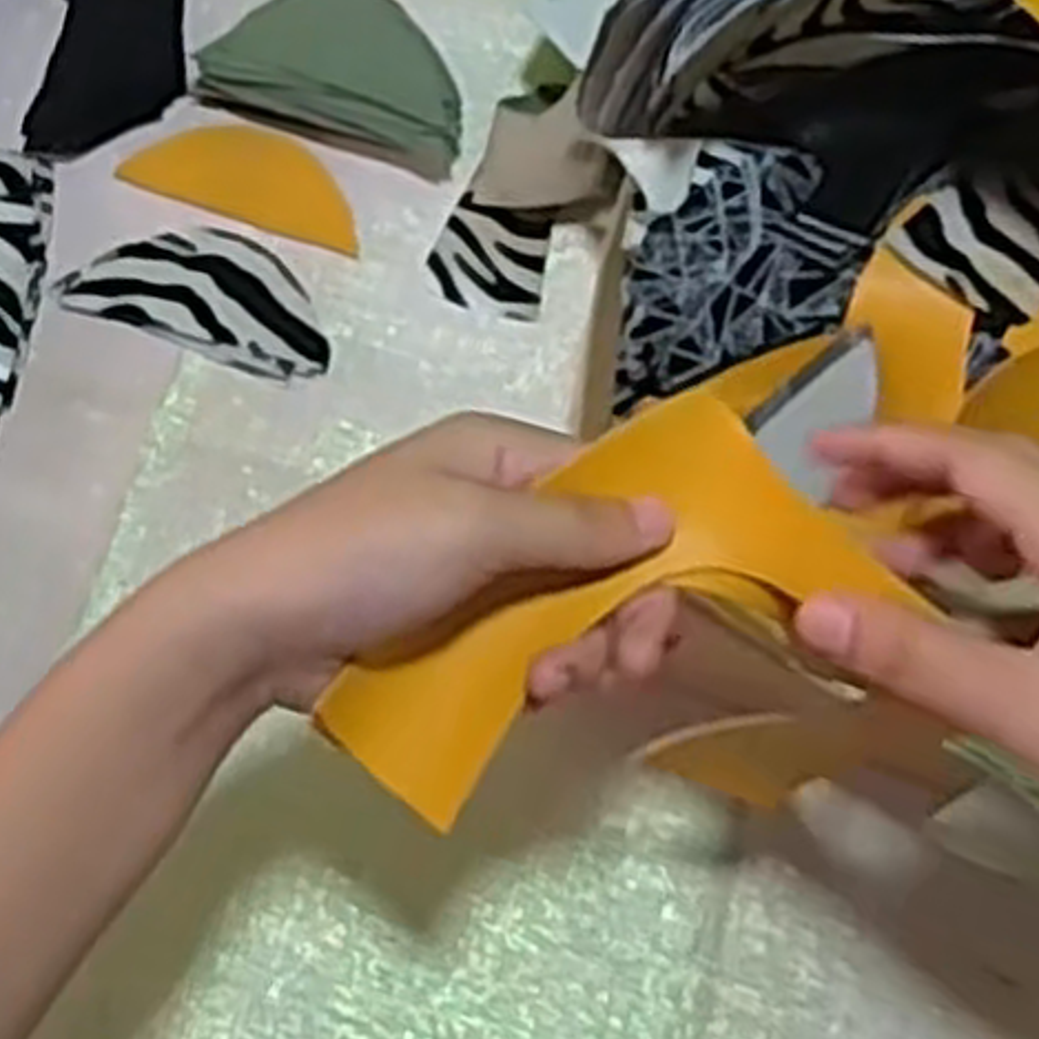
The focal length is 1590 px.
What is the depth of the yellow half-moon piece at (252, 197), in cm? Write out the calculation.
Opposite edges: (118, 163), (358, 247)
Actual span ≈ 11.5 cm
Apparent span = √((358 - 118)² + (247 - 163)²) = 254 px
Depth = focal length · actual span / apparent span = 1590 · 11.5 / 254 = 72.0 cm
